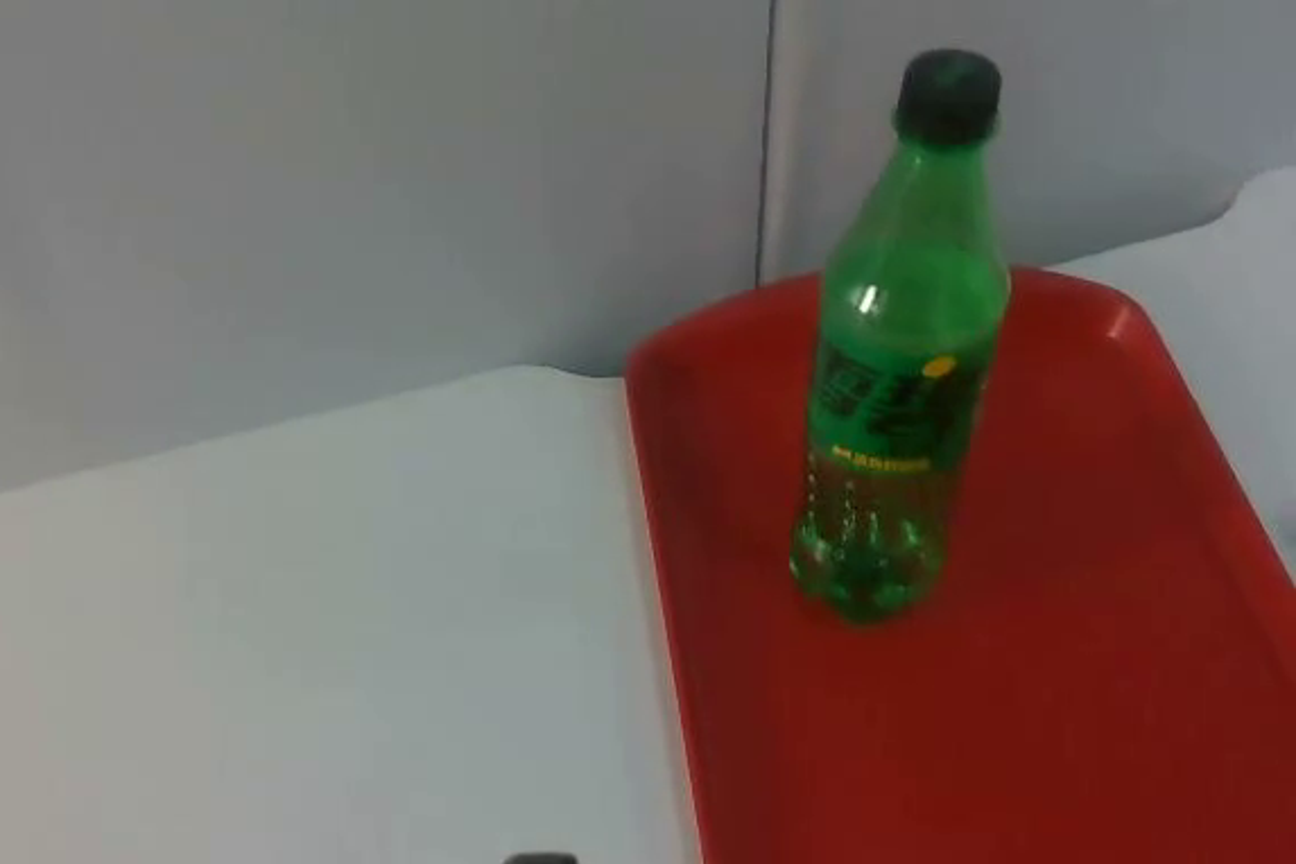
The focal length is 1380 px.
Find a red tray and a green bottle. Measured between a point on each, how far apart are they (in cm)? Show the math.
Red tray: at (1003, 808), depth ≈ 52.4 cm
Green bottle: at (917, 277), depth ≈ 45.0 cm
Difference across the image ≈ 19.1 cm
Depth difference = 52.4 − 45.0 = 7.4 cm
Straight-line distance = √(difference across the image² + depth difference²) = √(19.1² + 7.4²) = 20.5 cm
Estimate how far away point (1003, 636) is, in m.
0.574
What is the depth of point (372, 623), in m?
0.597
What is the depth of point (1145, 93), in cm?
68.7
